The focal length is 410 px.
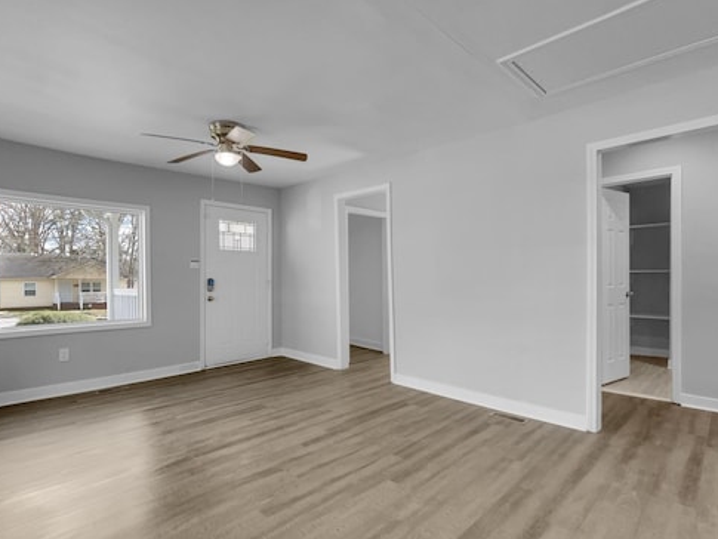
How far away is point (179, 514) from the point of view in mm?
2063

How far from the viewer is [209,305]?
5.36 metres

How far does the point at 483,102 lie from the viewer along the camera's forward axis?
3184mm

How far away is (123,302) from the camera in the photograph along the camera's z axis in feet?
15.5

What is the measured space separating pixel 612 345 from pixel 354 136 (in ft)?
11.5

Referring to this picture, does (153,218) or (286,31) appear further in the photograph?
(153,218)

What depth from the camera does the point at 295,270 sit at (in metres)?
5.88

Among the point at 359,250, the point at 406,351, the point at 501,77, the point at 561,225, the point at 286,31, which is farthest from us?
the point at 359,250

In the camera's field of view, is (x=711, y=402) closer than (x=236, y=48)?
No

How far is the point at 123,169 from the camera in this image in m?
4.64

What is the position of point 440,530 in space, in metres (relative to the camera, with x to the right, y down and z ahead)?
(0.39, 1.26, 1.95)

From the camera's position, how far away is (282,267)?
6.12m

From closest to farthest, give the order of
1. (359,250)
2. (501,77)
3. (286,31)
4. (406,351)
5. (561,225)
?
(286,31), (501,77), (561,225), (406,351), (359,250)

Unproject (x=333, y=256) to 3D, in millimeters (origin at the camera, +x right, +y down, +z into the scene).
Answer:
(-333, -156, 5263)

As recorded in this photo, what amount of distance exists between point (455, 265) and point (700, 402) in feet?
8.10

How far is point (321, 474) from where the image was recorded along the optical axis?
248 centimetres

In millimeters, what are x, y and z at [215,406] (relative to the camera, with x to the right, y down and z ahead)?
(-1361, 1297, 3780)

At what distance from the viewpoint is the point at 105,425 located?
3.27 meters

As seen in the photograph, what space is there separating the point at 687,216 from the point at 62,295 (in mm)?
6318

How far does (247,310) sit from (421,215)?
292 centimetres

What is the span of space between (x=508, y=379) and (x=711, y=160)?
106 inches

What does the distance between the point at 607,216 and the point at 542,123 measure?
1.58 meters

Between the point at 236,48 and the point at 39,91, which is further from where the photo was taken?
the point at 39,91
